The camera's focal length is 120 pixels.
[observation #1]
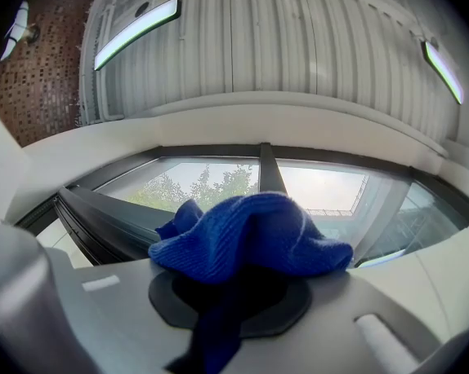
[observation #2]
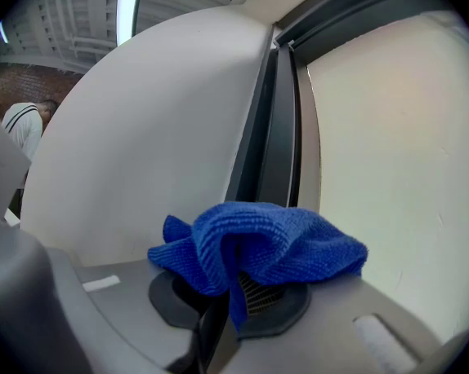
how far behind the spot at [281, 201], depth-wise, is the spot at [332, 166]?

1.6 inches

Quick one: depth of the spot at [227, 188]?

7.0 inches

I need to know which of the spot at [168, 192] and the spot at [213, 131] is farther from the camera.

The spot at [213, 131]

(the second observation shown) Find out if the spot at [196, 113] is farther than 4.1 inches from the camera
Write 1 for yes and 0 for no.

1

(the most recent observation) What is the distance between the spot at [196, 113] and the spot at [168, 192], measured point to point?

4.8 inches

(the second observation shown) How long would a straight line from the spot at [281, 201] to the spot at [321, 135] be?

6.0 inches

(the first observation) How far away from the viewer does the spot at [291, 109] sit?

29.3 inches

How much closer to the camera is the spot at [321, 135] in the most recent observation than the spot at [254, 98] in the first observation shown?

25.8 inches

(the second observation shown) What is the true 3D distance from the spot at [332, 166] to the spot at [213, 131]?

7.1 inches

